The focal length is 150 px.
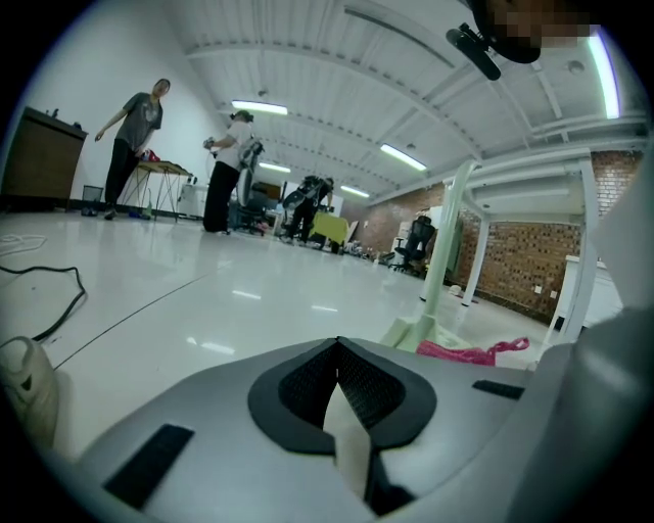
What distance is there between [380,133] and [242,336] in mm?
4095

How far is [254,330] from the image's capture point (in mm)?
251

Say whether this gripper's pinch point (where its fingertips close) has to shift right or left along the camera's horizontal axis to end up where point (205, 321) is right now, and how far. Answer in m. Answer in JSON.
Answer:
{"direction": "left", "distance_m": 0.234}

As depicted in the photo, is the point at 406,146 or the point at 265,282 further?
the point at 406,146

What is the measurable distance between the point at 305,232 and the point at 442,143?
344.1 cm

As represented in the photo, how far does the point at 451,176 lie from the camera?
2.86 meters

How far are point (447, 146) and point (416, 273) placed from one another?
2.82 metres

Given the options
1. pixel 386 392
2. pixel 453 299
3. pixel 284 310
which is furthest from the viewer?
pixel 453 299

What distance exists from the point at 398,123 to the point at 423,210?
196.0 centimetres

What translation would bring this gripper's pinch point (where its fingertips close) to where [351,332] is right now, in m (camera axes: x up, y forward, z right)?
(-0.111, 0.228, 0.034)

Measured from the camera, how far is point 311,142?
12.188 feet

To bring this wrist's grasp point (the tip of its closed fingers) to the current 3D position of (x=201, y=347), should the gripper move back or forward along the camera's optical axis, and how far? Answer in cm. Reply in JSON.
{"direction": "forward", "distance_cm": 5.3}

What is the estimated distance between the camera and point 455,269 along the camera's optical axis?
2.25 meters

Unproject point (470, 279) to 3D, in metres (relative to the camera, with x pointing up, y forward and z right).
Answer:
(-0.137, 0.964, 1.069)

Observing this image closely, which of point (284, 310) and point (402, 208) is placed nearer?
point (284, 310)

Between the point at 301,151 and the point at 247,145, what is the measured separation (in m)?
3.67

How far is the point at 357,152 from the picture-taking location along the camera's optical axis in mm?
3753

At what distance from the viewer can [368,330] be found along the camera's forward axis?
36.5 centimetres

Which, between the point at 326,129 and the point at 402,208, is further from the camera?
the point at 402,208

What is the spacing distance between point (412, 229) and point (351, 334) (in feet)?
9.37

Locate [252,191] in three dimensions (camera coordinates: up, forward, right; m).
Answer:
(1.550, 3.013, -1.759)

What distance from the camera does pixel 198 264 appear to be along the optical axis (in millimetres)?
473

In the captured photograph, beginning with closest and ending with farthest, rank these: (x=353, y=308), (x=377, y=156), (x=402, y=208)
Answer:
(x=353, y=308)
(x=377, y=156)
(x=402, y=208)

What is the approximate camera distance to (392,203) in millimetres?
4990

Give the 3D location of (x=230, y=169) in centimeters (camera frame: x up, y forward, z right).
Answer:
(99.4, 133.0, -109.5)

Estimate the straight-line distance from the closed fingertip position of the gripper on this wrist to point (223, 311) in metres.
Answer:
0.29

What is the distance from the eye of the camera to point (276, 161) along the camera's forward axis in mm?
5271
